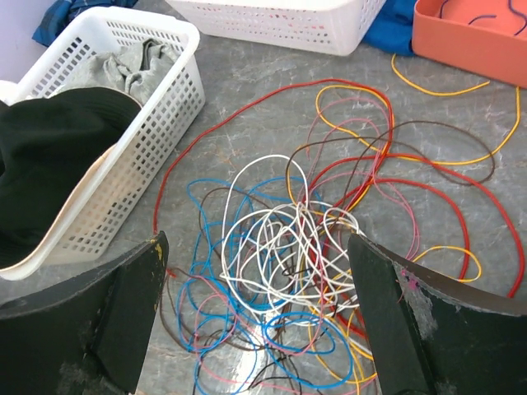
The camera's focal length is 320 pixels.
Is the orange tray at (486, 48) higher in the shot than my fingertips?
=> Yes.
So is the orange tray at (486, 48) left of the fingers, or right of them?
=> I'm going with right.
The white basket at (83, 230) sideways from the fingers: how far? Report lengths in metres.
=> I'd say 0.198 m to the left.
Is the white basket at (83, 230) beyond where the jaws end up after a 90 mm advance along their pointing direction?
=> Yes.
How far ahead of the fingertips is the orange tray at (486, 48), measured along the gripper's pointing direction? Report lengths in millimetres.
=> 232 mm along the approach axis.
